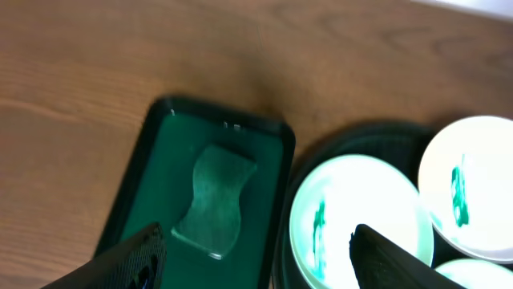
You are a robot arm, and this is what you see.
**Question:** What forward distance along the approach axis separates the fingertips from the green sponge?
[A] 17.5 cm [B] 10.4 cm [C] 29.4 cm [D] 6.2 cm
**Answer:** [A]

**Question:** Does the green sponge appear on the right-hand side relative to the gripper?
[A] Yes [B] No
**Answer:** [B]

